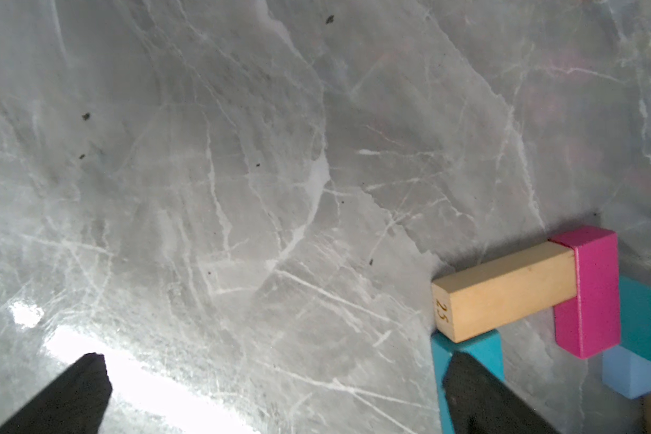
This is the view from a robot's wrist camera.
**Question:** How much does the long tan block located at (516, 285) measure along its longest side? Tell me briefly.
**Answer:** Somewhere around 8 cm.

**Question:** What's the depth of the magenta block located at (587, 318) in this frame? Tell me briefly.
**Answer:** Around 19 cm.

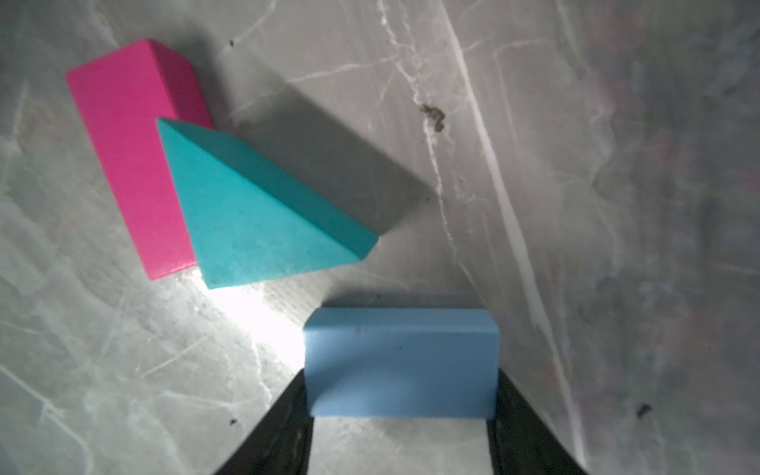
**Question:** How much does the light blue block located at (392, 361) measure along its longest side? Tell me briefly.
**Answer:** Somewhere around 6 cm.

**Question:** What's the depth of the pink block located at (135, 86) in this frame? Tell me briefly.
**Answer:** Around 7 cm.

